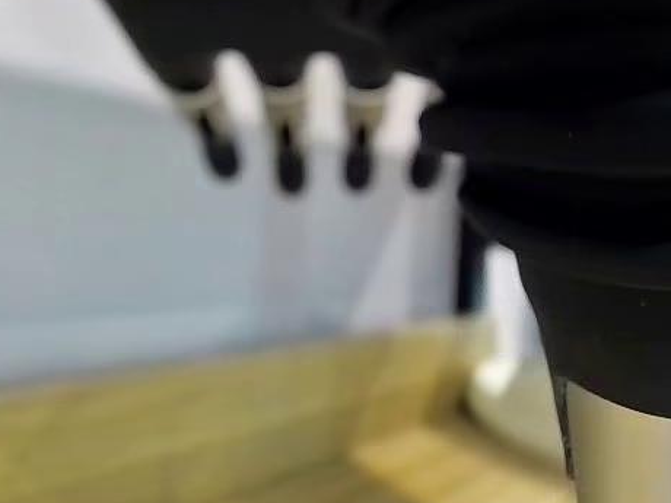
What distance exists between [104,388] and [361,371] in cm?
20.1

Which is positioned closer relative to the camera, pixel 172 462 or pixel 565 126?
pixel 565 126

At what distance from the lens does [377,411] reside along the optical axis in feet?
1.33

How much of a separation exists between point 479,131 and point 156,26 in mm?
66

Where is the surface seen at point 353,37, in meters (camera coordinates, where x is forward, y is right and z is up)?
(0.089, 0.004, 0.041)

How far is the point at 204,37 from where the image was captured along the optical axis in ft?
0.30

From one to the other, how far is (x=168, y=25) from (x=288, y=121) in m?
0.06

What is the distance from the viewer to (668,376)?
0.07m

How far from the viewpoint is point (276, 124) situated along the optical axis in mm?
153

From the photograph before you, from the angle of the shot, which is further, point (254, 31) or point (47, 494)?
point (47, 494)

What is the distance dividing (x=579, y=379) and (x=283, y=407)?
11.37 inches

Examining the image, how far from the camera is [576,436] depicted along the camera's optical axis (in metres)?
0.09

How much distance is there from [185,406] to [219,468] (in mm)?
56

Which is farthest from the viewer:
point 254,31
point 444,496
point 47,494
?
point 444,496

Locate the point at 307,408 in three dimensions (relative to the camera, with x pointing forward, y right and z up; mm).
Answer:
(357, -22, -124)

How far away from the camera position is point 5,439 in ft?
0.75

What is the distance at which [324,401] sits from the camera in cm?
36.7

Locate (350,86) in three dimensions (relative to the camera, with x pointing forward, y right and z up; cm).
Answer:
(12.7, 0.4, 4.6)

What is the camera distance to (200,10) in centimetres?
8.5

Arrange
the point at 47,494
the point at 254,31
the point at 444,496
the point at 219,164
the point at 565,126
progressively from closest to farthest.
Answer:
the point at 565,126 < the point at 254,31 < the point at 219,164 < the point at 47,494 < the point at 444,496

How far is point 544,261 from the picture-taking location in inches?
2.66
